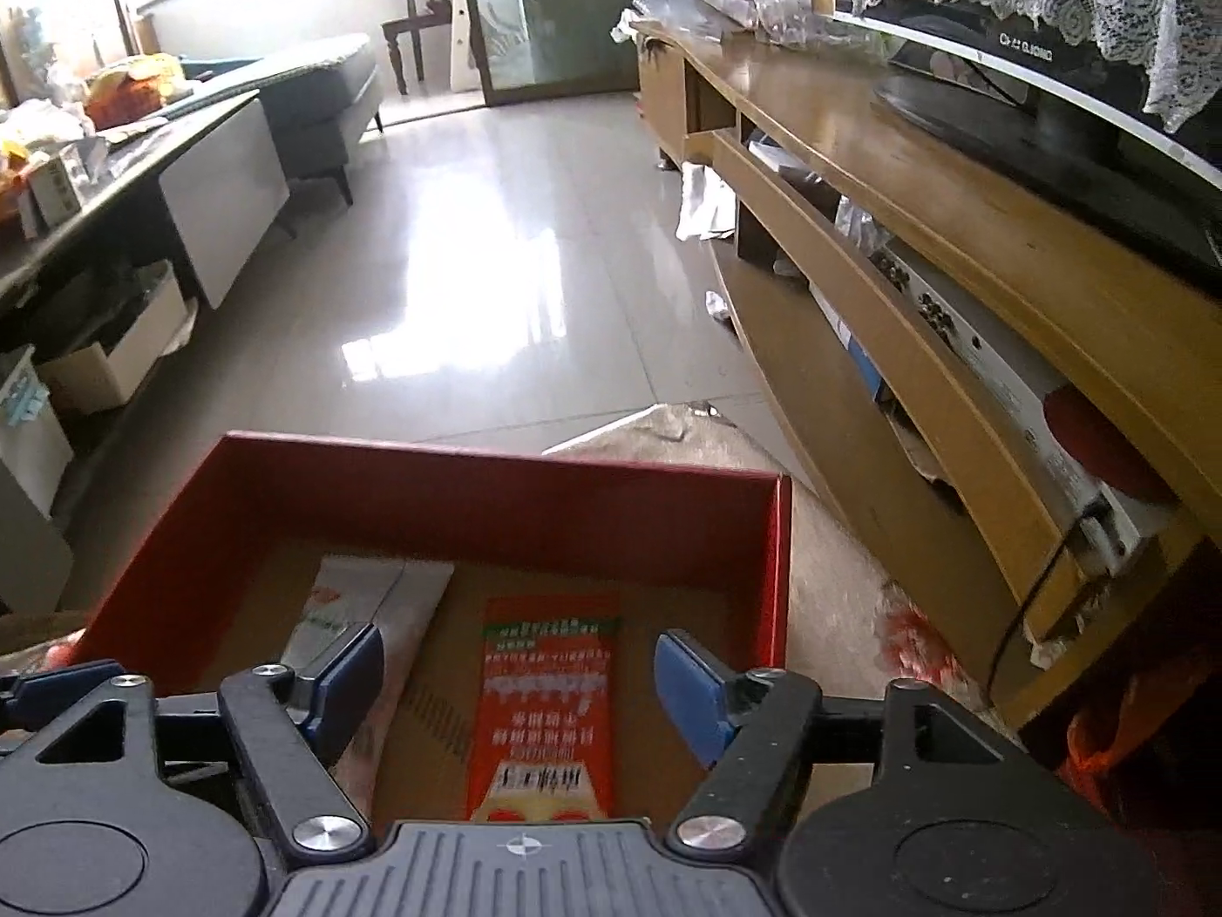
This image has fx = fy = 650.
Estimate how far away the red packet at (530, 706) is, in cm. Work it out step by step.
Physical size ≈ 5.3 cm
Edges: (478, 705), (609, 710)
Size in pixels = √((609 − 478)² + (710 − 705)²) = 131 px
Distance from the camera = focal length × physical size / size in pixels = 650 × 5.3 / 131 = 26.3 cm
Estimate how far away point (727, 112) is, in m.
1.003
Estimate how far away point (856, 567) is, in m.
0.280
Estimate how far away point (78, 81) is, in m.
1.227
